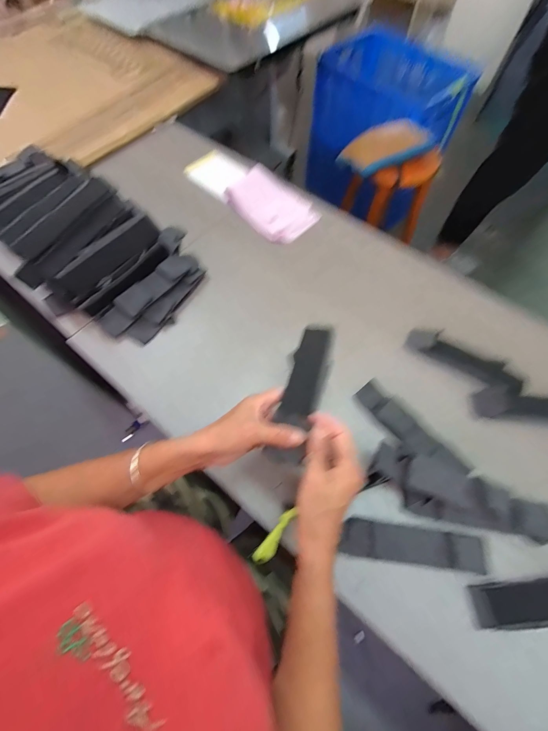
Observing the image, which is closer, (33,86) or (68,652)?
(68,652)

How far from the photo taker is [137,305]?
570 mm

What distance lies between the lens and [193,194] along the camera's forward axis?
0.890 m

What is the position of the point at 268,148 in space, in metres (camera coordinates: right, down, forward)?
(-0.032, -1.315, 1.882)

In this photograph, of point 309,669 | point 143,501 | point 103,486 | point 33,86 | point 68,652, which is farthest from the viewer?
point 33,86

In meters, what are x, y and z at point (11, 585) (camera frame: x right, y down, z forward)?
(-0.160, 0.134, 0.189)

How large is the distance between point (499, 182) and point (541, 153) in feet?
0.453

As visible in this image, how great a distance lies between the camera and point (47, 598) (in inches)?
7.77

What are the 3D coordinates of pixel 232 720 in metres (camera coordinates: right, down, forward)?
(-0.028, 0.245, 0.214)

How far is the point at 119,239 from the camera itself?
0.556 metres

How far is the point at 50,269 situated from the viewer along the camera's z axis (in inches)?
21.61

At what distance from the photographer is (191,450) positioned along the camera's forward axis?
1.138 feet

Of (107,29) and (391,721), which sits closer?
(391,721)

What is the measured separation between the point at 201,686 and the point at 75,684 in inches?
3.37

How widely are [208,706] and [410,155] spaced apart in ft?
4.225

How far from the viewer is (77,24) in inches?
41.96

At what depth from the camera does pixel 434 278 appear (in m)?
0.569

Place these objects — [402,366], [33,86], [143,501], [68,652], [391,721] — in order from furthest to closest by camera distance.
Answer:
[33,86] → [391,721] → [402,366] → [143,501] → [68,652]

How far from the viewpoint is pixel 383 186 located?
1.050 m

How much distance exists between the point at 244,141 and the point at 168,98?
43.12 inches

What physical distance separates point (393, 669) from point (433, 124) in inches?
74.30

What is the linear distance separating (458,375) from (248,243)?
50.0 centimetres
